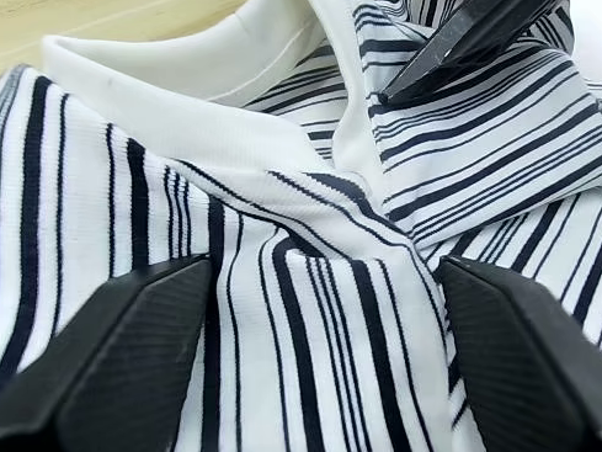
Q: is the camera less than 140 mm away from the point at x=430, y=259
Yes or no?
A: yes
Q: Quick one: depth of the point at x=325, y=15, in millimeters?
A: 126 mm
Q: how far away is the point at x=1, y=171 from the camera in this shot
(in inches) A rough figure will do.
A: 4 in
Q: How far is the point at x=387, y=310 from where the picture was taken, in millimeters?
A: 88 mm
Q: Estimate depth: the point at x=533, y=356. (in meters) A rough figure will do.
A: 0.05 m
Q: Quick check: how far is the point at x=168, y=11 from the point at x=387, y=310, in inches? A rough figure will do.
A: 7 in
